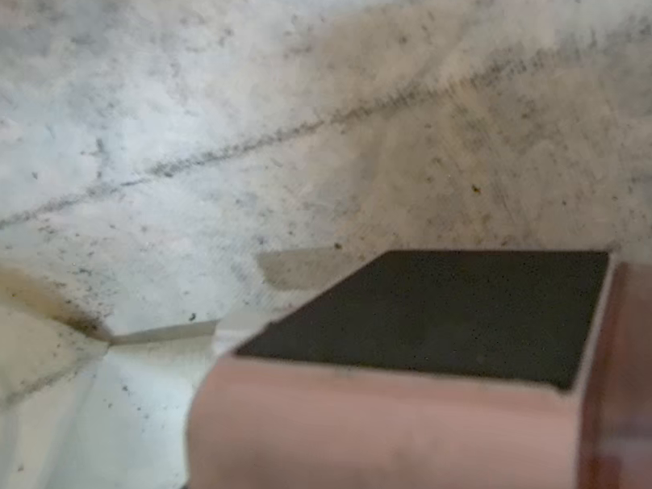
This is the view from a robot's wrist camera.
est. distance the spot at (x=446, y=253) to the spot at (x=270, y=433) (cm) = 4.9
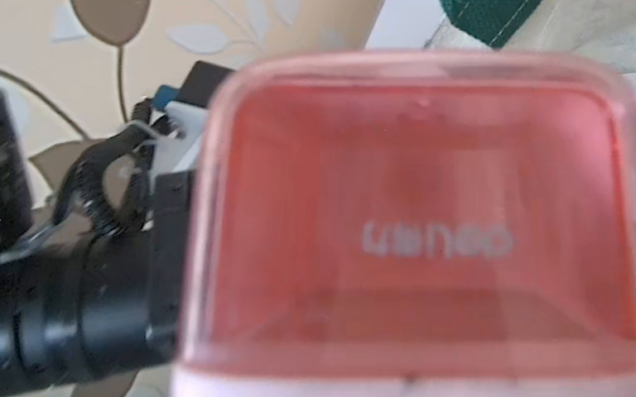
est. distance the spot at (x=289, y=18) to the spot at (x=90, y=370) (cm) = 52.7
